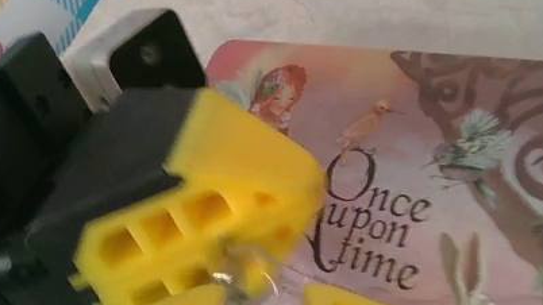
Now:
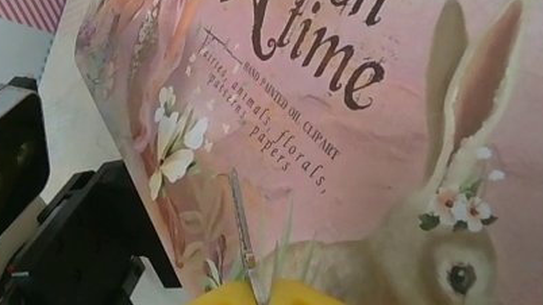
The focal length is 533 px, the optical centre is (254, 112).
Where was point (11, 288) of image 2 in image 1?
moved
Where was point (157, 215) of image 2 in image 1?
moved
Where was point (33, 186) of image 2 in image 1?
moved
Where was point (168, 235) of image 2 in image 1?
moved
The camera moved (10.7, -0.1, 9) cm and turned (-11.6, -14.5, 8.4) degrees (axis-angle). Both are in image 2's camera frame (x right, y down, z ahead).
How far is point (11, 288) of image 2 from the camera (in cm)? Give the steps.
Match in image 1: it moved, so can't triangulate
Estimated depth ~ 18.1 cm
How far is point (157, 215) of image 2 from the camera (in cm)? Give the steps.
Match in image 1: it moved, so can't triangulate
Estimated depth ~ 15.6 cm
